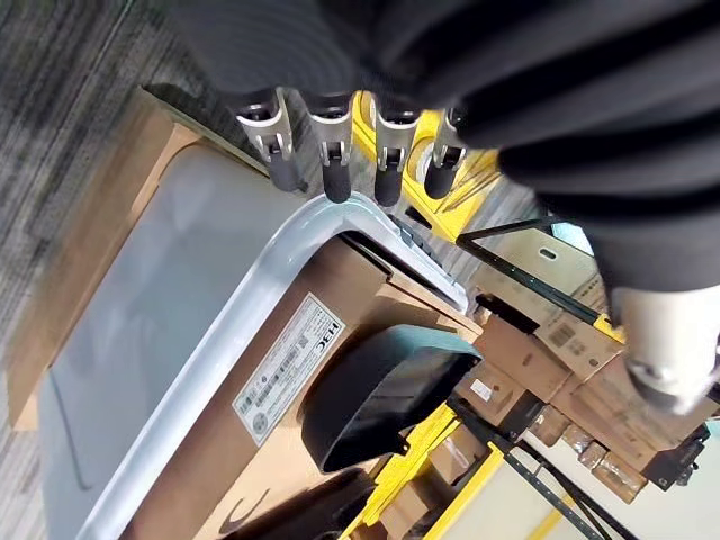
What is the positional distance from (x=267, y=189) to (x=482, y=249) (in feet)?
2.245

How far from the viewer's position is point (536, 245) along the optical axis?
146.2cm

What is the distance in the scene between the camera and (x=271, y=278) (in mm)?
272

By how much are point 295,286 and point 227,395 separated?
0.113m

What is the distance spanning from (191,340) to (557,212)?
332mm

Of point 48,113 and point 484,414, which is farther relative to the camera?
point 484,414

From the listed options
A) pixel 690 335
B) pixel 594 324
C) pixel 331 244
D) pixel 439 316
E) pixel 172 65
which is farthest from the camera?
pixel 594 324

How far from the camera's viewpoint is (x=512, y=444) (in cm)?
167.6

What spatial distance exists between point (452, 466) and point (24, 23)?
2.055m

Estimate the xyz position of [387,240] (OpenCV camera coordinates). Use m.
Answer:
(0.020, -0.048, 0.333)

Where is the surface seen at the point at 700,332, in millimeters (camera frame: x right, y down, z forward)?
(63, 8, 66)

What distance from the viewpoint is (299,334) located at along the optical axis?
289mm

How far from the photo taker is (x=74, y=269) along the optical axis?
0.511 metres

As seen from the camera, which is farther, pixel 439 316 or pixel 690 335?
pixel 439 316

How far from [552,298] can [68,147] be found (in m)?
0.978

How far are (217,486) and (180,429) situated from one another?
58mm

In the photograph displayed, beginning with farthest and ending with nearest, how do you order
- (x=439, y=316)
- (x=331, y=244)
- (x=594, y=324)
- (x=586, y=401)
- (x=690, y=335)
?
1. (x=586, y=401)
2. (x=594, y=324)
3. (x=439, y=316)
4. (x=331, y=244)
5. (x=690, y=335)

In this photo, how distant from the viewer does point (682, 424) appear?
44.47 inches

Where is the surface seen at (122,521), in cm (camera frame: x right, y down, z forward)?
(-21.9, 20.8, 31.0)

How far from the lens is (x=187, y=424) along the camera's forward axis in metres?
0.297

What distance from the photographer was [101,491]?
32.1 cm

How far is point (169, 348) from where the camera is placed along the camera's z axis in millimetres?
340

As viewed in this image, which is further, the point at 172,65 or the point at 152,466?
the point at 172,65
